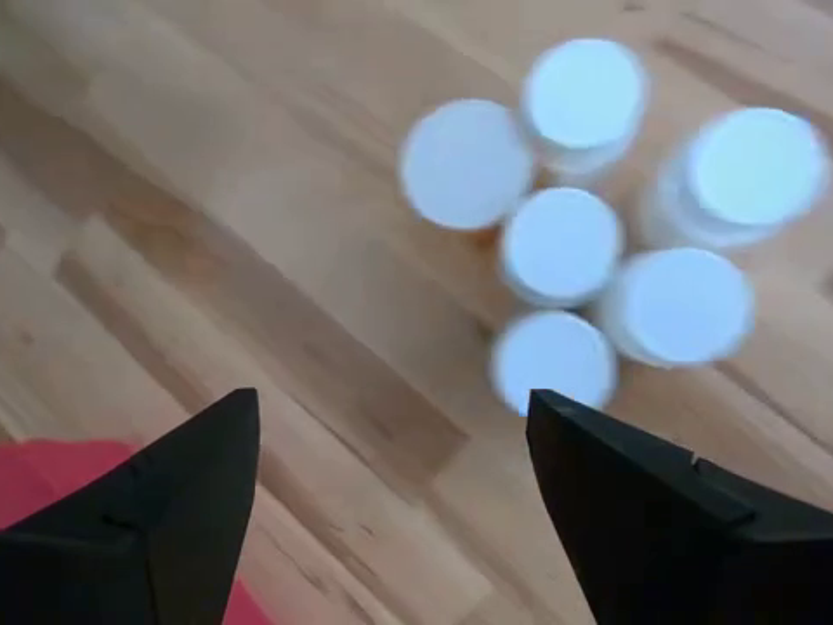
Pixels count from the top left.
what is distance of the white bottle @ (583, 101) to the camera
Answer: Somewhere near 17.9 centimeters.
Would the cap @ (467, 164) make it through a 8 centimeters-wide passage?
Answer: yes
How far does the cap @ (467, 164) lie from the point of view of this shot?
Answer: 19.3 centimeters, roughly.
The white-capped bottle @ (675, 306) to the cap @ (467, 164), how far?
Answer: Roughly 8.0 centimeters in a straight line.
